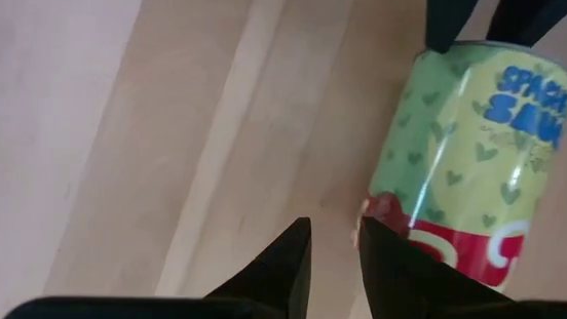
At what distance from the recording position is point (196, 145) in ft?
0.539

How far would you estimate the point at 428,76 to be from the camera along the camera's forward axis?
0.392 feet

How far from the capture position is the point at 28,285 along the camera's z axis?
0.521 ft

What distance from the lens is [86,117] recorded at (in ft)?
0.527

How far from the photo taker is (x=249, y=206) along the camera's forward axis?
0.166m

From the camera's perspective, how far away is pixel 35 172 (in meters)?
0.159

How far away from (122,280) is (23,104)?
3.68 inches

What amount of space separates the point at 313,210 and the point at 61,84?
0.437 ft

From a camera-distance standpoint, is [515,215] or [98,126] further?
[98,126]

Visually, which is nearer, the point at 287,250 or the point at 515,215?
the point at 287,250

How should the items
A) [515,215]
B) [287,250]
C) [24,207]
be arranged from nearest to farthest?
1. [287,250]
2. [515,215]
3. [24,207]

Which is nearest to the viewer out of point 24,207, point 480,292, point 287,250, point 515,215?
point 480,292

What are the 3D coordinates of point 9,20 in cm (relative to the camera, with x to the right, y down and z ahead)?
(-12.2, -6.2, 15.8)

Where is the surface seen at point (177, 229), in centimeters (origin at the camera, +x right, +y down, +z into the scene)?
(-5.2, 3.4, 16.4)

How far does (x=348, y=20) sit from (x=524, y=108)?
0.095 meters

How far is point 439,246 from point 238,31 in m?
0.131

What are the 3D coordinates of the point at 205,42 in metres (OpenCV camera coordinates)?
(-0.037, -0.056, 0.164)

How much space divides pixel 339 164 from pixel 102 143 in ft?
0.377

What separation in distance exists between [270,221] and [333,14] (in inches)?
4.28

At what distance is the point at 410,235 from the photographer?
112 mm

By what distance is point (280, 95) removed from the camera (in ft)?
0.549

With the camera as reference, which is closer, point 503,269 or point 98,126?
point 503,269

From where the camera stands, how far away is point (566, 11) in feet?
0.347
